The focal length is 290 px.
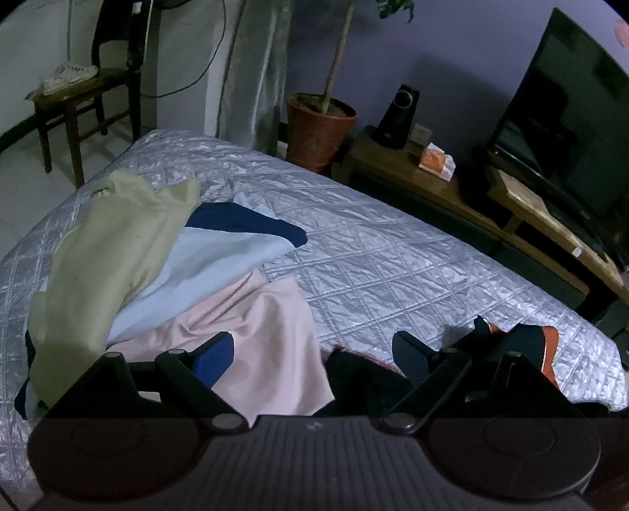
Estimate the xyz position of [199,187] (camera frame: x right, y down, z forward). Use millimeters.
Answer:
(-160, -113, 380)

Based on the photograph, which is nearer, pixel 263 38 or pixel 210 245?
pixel 210 245

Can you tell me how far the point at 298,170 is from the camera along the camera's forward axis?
0.514 metres

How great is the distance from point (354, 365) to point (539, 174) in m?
1.026

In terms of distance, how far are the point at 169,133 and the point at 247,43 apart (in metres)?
0.549

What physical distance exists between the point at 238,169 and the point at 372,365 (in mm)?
371

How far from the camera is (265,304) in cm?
27.5

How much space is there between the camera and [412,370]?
11.8 cm

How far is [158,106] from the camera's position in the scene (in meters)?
0.937

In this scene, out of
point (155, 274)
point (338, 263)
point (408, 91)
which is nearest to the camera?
point (155, 274)

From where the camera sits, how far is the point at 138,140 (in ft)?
1.647

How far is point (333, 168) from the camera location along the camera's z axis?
103.0 centimetres

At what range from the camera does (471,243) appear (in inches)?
36.09

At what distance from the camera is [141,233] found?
0.729 ft

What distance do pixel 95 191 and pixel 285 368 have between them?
0.993ft

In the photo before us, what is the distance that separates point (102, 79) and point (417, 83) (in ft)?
4.138

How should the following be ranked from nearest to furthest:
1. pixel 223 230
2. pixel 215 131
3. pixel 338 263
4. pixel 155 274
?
pixel 155 274 → pixel 223 230 → pixel 338 263 → pixel 215 131

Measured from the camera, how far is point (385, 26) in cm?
86.1

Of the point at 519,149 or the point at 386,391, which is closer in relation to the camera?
the point at 386,391

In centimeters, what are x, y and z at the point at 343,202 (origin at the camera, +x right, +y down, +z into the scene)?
(5.0, -10.8, 47.3)

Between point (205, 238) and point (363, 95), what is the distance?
1.109 m

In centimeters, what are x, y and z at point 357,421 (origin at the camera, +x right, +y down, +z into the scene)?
(1.0, 3.4, 5.8)

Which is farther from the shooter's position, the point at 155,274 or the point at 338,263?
the point at 338,263
